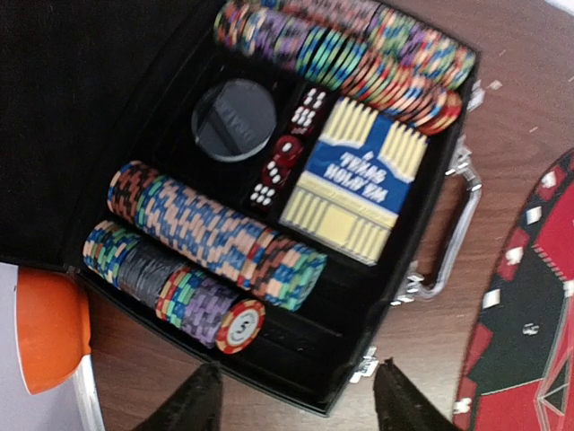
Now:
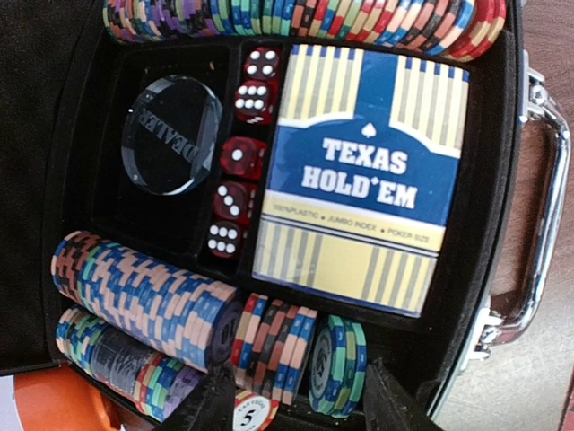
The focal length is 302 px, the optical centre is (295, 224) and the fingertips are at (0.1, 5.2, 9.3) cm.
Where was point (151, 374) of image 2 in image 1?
[182, 277]
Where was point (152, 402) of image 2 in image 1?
[177, 299]
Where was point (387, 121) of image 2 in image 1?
[379, 153]
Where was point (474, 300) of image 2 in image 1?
[407, 260]
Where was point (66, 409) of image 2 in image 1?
[54, 318]
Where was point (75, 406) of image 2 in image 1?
[63, 317]
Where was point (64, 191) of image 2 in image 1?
[142, 129]
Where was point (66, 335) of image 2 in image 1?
[100, 239]
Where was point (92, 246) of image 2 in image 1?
[158, 174]
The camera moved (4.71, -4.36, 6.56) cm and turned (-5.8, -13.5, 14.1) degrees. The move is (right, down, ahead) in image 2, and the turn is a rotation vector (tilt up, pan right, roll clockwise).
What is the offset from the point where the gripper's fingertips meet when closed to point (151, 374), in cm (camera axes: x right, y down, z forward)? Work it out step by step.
Same point in image 1: (182, 277)
Lens distortion: too large to triangulate
Depth by eye ≈ 11.5 cm
Right of the camera ≈ -6.6 cm
Down from the camera ≈ 6.8 cm
Offset = (right, down, depth) − fingertips = (-6.6, 6.8, 11.5) − (0.1, 5.2, 9.3) = (-6.7, 1.6, 2.2) cm
Between the fingers? no
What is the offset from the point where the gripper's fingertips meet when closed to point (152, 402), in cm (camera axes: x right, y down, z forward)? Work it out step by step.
Same point in image 1: (177, 299)
Lens distortion: too large to triangulate
Depth by eye ≈ 11.0 cm
Right of the camera ≈ -6.5 cm
Down from the camera ≈ 8.1 cm
Offset = (right, down, depth) − fingertips = (-6.5, 8.1, 11.0) − (0.1, 5.2, 9.3) = (-6.6, 2.9, 1.7) cm
Between the fingers? no
